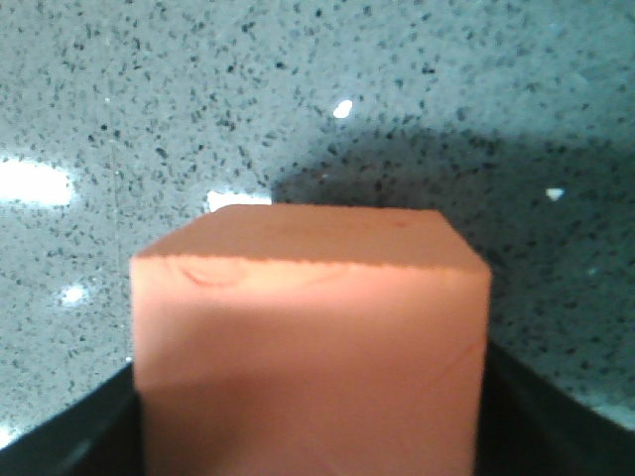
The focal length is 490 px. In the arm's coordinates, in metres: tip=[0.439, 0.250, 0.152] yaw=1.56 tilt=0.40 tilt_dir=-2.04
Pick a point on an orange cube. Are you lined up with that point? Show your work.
Orange cube: pixel (310, 338)
Where the gripper would land: (326, 360)
Gap right in the picture ≈ 0.011 m, ignoring height (the point only appears left of the landing spot because of the viewpoint)
Gap up in the picture ≈ 0.022 m
Picture right, in the arm's axes = (cos(yaw), sin(yaw)) = (cos(1.56), sin(1.56)) = (0.011, 1.000)
Picture up, in the arm's axes = (-sin(yaw), cos(yaw)) = (-1.000, 0.011)
Move = gap right · picture right + gap up · picture up = 0.011 · (0.011, 1.000) + 0.022 · (-1.000, 0.011) = (-0.022, 0.011) m
Goal = tip + move = (0.439, 0.250) + (-0.022, 0.011) = (0.417, 0.261) m
Length of the move = √((-0.022)² + 0.011²) = 0.025 m
Lined up (within 0.02 m)? 0.025 ≥ 0.02, so no
